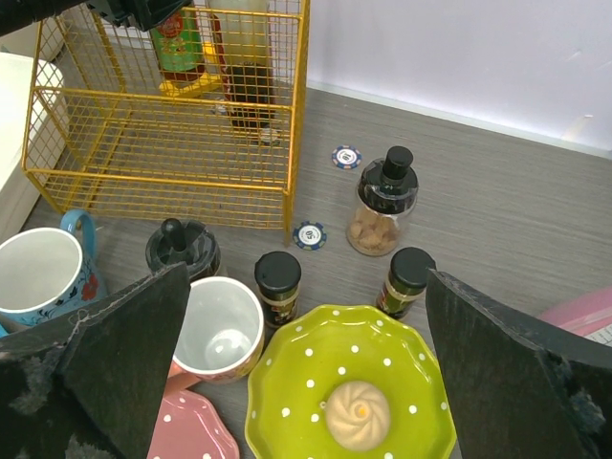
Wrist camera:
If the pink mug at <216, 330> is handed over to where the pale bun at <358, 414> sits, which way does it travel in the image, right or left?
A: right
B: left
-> A
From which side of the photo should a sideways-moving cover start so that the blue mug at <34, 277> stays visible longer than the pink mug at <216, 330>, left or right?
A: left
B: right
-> B
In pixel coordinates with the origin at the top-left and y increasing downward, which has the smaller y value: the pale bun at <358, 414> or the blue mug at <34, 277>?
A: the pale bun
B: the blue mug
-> B
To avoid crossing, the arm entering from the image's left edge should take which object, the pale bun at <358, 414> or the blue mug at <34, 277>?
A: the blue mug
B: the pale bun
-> A
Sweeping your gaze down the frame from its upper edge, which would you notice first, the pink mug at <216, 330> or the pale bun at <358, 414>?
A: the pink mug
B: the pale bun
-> A
